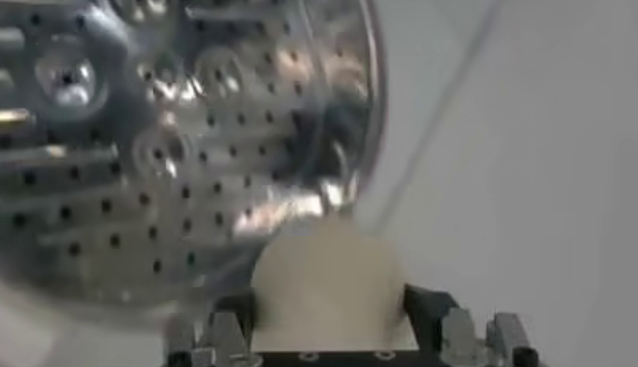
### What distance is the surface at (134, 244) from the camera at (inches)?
Maybe 13.5 in.

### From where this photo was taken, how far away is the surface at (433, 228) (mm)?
Somewhere near 609 mm.

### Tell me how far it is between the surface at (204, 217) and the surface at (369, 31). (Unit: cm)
Close to 17.8 cm.

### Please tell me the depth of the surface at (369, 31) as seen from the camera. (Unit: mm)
About 378 mm.

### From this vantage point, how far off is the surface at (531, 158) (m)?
That's 0.580 m.

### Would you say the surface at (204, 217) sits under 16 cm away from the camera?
no

